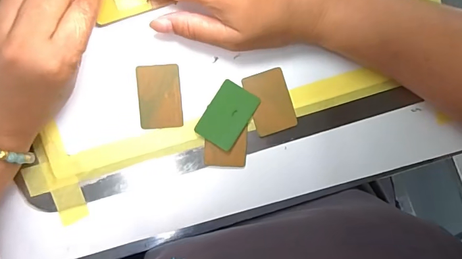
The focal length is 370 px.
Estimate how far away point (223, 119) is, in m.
0.305
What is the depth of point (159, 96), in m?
0.299
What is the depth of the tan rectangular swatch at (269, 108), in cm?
30.8
